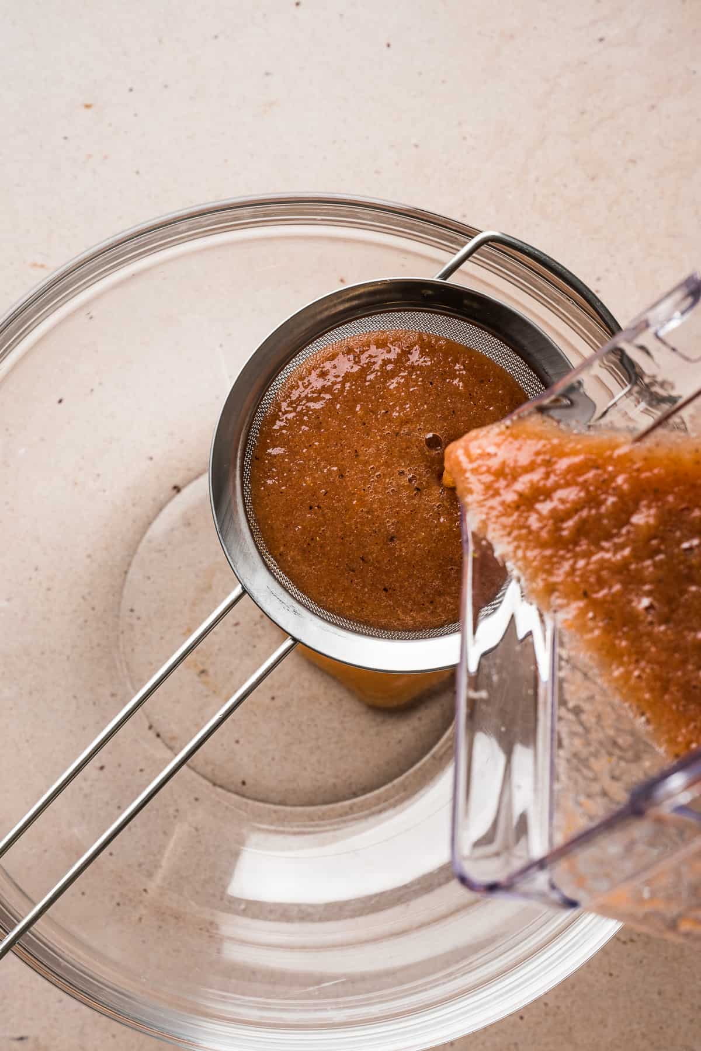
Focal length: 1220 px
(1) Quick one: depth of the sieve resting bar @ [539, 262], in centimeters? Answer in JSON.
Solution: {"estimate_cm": 40.2}
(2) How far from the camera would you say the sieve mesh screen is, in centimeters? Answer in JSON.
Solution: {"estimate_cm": 40.8}
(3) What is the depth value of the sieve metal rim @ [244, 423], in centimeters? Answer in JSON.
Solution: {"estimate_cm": 40.1}
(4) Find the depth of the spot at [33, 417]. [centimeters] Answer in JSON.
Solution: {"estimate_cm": 43.5}
